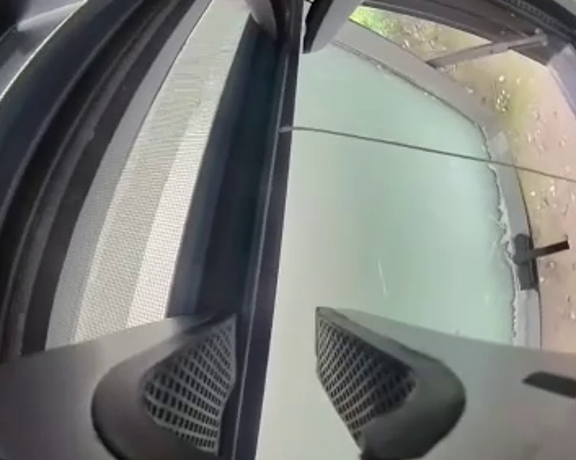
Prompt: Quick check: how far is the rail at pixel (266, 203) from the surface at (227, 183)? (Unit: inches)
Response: 0.9 in

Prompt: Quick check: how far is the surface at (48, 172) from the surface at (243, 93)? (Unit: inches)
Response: 5.0 in

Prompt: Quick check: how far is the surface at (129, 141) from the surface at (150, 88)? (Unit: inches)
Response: 2.6 in

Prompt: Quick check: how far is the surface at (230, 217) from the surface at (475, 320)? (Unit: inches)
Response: 18.3 in

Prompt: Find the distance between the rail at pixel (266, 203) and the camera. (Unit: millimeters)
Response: 130 mm

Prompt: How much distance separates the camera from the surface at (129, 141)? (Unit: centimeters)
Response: 21.3 cm

